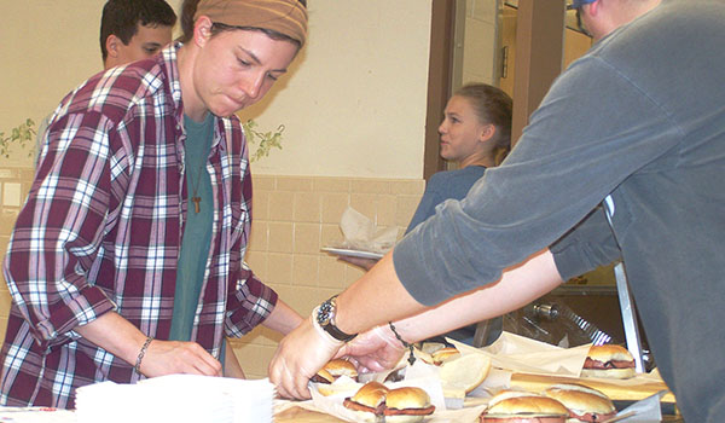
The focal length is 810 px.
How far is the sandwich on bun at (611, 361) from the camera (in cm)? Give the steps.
Opposite edges: (584, 361), (635, 365)
Actual size ≈ 12.0 cm
Apparent size = √((635 − 584)² + (365 − 361)²) = 51 px
Depth = focal length × actual size / apparent size = 810 × 12.0 / 51 = 190.6 cm
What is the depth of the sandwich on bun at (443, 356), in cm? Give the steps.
Opposite edges: (432, 362), (459, 351)
Actual size ≈ 7.1 cm
Apparent size = √((459 − 432)² + (362 − 351)²) = 29 px
Depth = focal length × actual size / apparent size = 810 × 7.1 / 29 = 198.3 cm
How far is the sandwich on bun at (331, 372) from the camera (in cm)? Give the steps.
Opposite edges: (311, 379), (357, 372)
Actual size ≈ 10.0 cm
Apparent size = √((357 − 311)² + (379 − 372)²) = 47 px
Depth = focal length × actual size / apparent size = 810 × 10.0 / 47 = 172.3 cm
